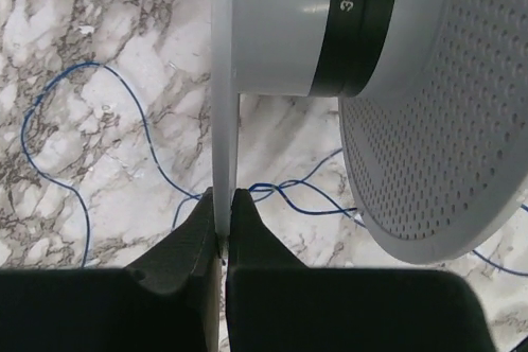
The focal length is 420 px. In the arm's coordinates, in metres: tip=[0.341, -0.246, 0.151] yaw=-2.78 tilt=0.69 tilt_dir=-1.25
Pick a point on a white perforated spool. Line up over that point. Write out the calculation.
White perforated spool: pixel (446, 155)
Going straight down, the gripper lands at: (230, 136)
Gap right in the image ~ 0.065 m
Gap up in the image ~ 0.020 m, after correcting for the viewing angle (in raw pixels, the point is below the landing spot)
Image right, in the arm's axes = (cos(yaw), sin(yaw)) = (cos(-2.78), sin(-2.78)) = (-0.935, -0.354)
Image up, in the arm's axes = (-sin(yaw), cos(yaw)) = (0.354, -0.935)
Move = gap right * image right + gap up * image up = 0.065 * (-0.935, -0.354) + 0.020 * (0.354, -0.935) = (-0.054, -0.042) m
Target = tip + move = (0.341, -0.246) + (-0.054, -0.042) = (0.287, -0.288) m
Distance to move = sqrt((-0.054)**2 + (-0.042)**2) = 0.068 m
Lined up already (within 0.02 m)? 0.068 >= 0.02, so no
